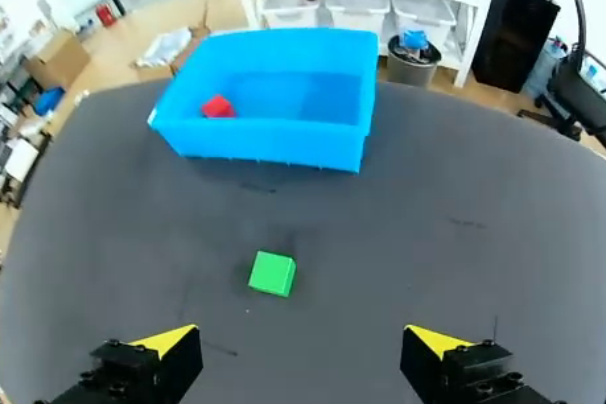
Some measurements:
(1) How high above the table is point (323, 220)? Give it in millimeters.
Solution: It's 0 millimetres up.
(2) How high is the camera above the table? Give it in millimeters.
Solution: It's 240 millimetres up.
